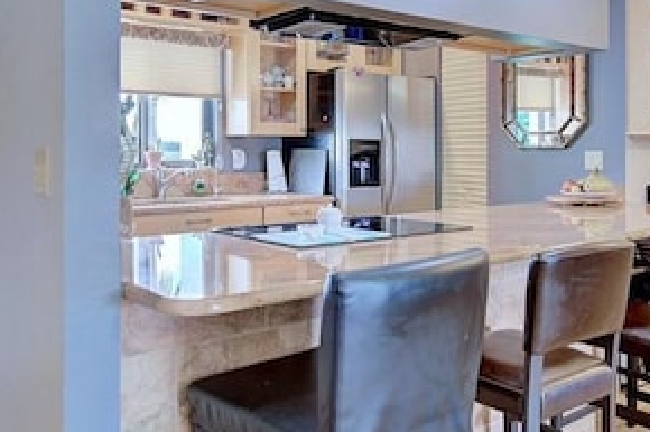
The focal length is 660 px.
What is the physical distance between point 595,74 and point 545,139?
0.47 meters

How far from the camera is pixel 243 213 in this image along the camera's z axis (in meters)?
3.96

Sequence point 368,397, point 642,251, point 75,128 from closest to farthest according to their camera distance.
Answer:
point 368,397, point 75,128, point 642,251

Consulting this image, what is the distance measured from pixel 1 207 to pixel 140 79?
2.11 m

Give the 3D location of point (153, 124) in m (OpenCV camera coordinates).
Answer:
(-1.11, -0.61, 4.35)

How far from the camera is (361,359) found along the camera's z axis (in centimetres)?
129

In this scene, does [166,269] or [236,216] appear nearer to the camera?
[166,269]

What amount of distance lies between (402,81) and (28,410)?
3417 millimetres

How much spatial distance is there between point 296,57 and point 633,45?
211cm

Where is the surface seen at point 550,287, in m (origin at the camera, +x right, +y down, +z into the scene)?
(0.55, 0.17, 1.61)

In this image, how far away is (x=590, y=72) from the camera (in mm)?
3386

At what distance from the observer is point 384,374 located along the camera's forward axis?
1323mm

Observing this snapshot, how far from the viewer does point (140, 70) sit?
13.2 ft

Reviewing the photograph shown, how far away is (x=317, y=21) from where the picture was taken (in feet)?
7.07

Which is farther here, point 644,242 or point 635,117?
point 635,117

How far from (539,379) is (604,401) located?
41 cm

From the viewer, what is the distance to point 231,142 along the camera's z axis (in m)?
4.58

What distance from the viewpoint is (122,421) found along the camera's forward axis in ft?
5.50

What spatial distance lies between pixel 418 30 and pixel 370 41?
0.61ft

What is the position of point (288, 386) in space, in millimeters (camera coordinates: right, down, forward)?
(-83, 391, 1609)

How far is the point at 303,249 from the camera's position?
192 centimetres

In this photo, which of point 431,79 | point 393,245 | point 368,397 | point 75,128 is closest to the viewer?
point 368,397

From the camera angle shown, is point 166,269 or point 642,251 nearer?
point 166,269
